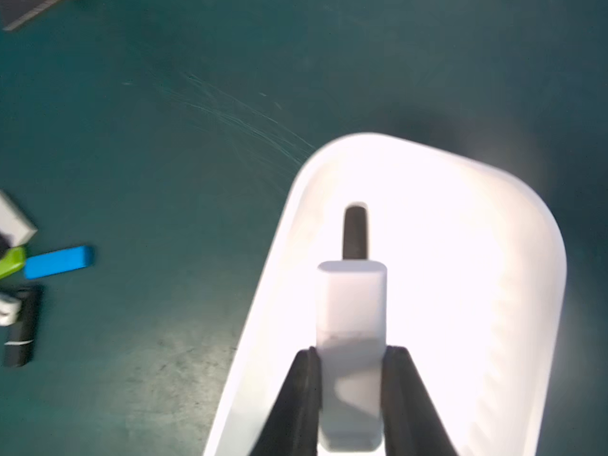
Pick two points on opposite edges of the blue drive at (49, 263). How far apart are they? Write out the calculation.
True size ≈ 6.0 cm
Opposite edges: (24, 269), (92, 254)
Size in the image = sqrt((92 - 24)^2 + (269 - 254)^2) = 70 px
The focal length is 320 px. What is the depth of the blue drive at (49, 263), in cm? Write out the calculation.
Distance = focal length * true size / size in the image = 320 * 6.0 / 70 = 27.4 cm
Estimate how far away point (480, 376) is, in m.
0.231
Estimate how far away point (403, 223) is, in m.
0.254
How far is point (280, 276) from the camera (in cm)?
20.1
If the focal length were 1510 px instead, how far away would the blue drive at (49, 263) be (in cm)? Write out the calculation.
Distance = focal length * true size / size in the image = 1510 * 6.0 / 70 = 129.4 cm
